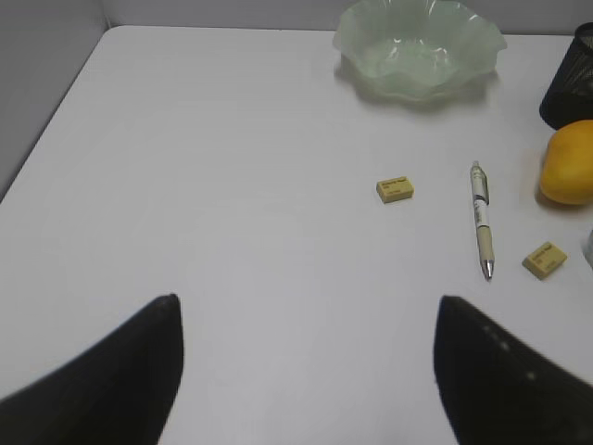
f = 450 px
<question>To put the eraser at <548, 257> at the image centre by sliding the object itself, should it move right or left?</question>
<answer>left</answer>
<question>Would the horizontal pixel coordinate of the centre be smaller than that of the pen at <480, 195>?</question>
<answer>yes</answer>
<question>Would cropping away the left half of this picture keep the eraser at <548, 257> in view?</question>
<answer>yes</answer>
